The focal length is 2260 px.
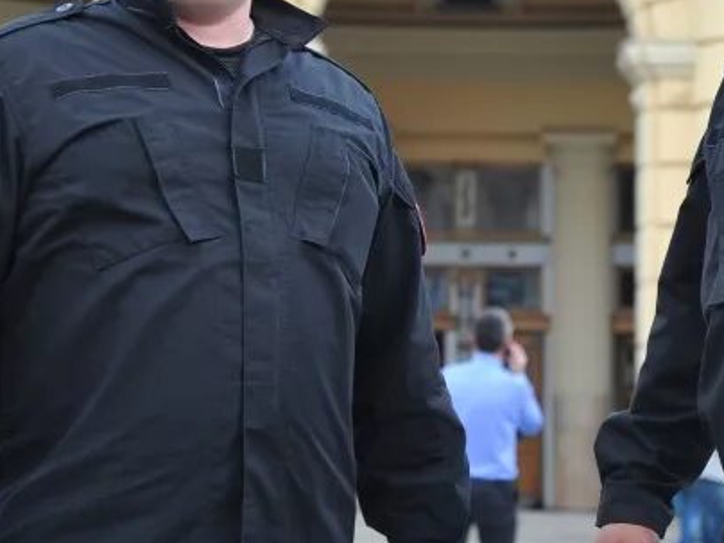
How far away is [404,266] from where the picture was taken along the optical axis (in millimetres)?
4190

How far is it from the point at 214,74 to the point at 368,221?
1.25 feet

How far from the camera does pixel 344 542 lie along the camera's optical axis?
12.7 feet

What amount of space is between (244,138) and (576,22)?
79.6 ft

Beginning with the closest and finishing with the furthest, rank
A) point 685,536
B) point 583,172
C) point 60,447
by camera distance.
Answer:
point 60,447
point 685,536
point 583,172

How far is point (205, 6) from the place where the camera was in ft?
12.9

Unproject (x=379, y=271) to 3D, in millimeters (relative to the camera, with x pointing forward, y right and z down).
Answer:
(4153, 31, 0)

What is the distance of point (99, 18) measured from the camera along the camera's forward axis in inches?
154

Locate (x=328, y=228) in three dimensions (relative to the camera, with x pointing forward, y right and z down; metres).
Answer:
(3.87, -0.06, -0.07)

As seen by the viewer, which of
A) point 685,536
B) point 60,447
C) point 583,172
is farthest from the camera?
point 583,172

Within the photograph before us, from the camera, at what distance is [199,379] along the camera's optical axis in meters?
3.68

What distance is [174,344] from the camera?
368 cm

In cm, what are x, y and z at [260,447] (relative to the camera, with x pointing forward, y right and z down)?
(371, -16, 29)

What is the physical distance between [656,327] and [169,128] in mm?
1046

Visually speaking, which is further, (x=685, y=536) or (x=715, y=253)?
(x=685, y=536)

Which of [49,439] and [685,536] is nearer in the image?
[49,439]

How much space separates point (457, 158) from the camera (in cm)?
2771

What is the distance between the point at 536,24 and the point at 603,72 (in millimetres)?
1015

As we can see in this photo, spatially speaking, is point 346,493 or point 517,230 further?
point 517,230

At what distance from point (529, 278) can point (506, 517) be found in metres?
14.9

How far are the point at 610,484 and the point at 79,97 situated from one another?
1.24m

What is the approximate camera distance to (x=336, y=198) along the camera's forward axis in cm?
392

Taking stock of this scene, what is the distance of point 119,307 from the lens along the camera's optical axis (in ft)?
12.1
